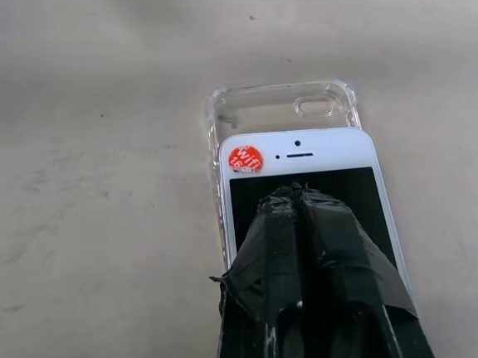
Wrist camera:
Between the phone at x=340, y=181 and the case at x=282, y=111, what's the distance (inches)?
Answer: 1.4 inches
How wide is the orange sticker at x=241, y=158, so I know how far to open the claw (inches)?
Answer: 0.5 inches
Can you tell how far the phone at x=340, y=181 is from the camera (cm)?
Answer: 11.5 centimeters
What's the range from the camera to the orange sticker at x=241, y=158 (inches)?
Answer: 4.4 inches
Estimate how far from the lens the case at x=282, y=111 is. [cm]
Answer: 12.9 centimeters
